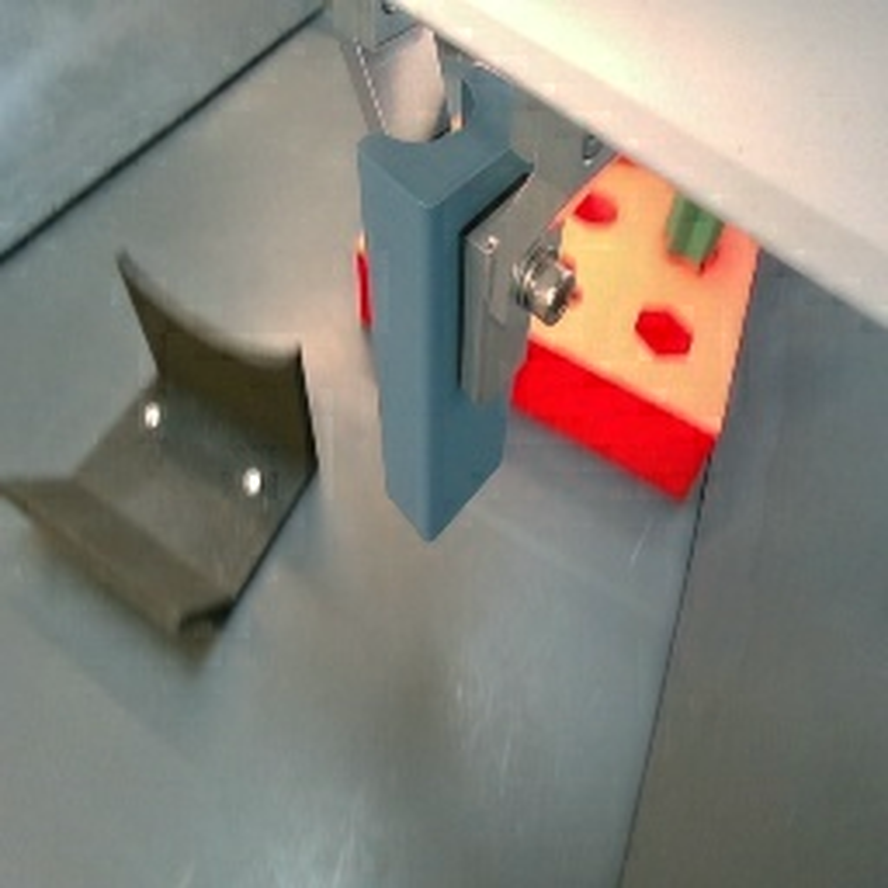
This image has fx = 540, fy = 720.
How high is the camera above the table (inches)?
Approx. 10.5 inches
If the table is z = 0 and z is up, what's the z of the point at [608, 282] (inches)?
Approx. 2.0 inches
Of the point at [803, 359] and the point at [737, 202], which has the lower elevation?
The point at [803, 359]
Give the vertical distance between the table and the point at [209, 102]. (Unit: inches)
Approx. 0.0 inches
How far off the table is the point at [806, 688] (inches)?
Approx. 2.2 inches
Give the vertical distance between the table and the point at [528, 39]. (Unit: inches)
Approx. 9.1 inches
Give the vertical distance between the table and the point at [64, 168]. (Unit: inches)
Approx. 0.7 inches
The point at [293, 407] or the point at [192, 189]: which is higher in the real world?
The point at [293, 407]
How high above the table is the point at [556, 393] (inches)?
Approx. 1.0 inches
